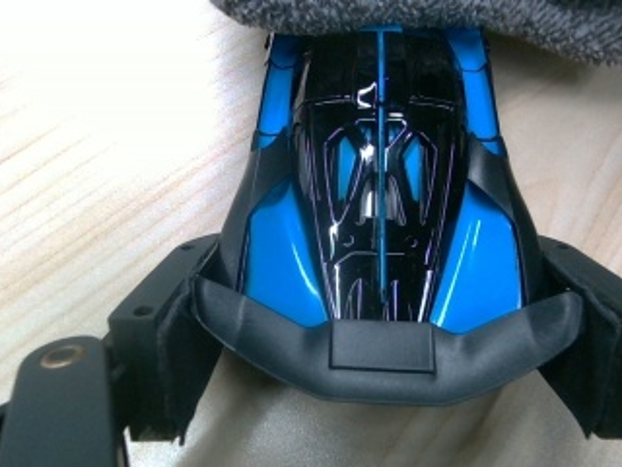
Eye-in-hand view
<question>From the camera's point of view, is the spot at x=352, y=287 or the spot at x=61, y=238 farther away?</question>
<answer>The spot at x=61, y=238.</answer>
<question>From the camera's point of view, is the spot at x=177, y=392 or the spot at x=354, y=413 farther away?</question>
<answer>The spot at x=354, y=413.</answer>
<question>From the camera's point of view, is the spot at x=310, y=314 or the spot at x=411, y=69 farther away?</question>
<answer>The spot at x=411, y=69.</answer>
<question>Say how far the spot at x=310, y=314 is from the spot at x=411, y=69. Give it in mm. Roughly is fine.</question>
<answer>59 mm.</answer>
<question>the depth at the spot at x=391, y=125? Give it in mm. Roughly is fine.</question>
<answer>81 mm.</answer>
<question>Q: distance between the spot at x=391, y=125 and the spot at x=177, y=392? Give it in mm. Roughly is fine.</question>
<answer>61 mm.</answer>
